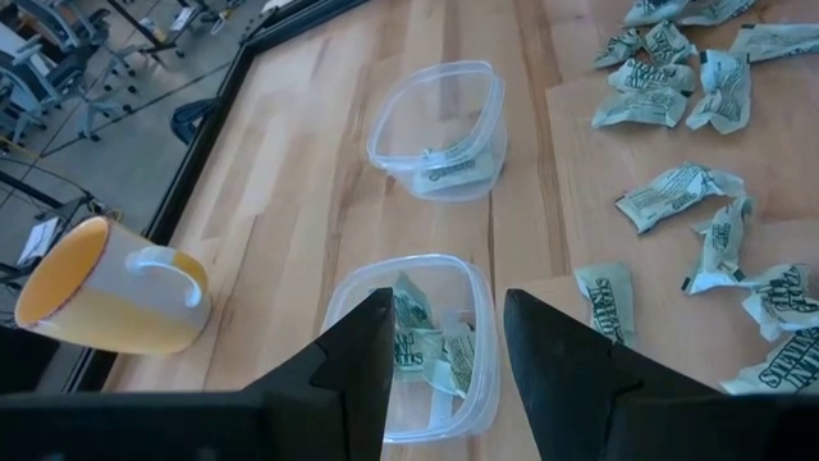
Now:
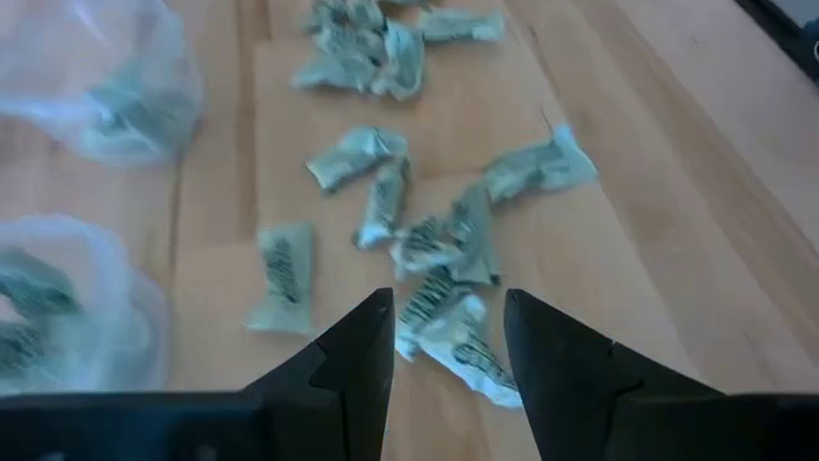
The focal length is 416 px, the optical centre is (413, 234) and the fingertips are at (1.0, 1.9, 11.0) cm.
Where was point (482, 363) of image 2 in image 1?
out of view
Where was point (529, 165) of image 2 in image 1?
out of view
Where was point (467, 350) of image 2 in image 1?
out of view
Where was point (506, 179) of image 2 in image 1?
out of view
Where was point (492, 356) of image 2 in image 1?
out of view
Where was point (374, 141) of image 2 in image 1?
[702, 180]
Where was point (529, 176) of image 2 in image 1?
out of view
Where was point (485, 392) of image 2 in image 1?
out of view
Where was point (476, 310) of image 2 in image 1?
out of view
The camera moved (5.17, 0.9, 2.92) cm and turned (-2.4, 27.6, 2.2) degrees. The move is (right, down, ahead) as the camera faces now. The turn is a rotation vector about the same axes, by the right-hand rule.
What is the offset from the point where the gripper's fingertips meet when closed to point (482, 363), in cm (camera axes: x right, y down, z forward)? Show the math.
Match in image 1: out of view, so can't triangulate
Depth by eye ≈ 16.0 cm
Right of the camera = (x − centre x) × depth ÷ focal length = (482 − 413) × 16.0 ÷ 416 = 2.7 cm
Down from the camera = (y − centre y) × depth ÷ focal length = (363 − 234) × 16.0 ÷ 416 = 5.0 cm
Offset = (right, down, depth) − fingertips = (2.7, 5.0, 16.0) − (1.0, 1.9, 11.0) = (1.7, 3.1, 5.0) cm
Between the fingers? no
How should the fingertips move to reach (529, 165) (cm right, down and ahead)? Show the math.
Match in image 1: out of view, so can't triangulate
Depth by eye ≈ 20.9 cm
Right of the camera = (x − centre x) × depth ÷ focal length = (529 − 413) × 20.9 ÷ 416 = 5.8 cm
Down from the camera = (y − centre y) × depth ÷ focal length = (165 − 234) × 20.9 ÷ 416 = -3.5 cm
Offset = (right, down, depth) − fingertips = (5.8, -3.5, 20.9) − (1.0, 1.9, 11.0) = (4.8, -5.4, 9.9) cm
Between the fingers? no
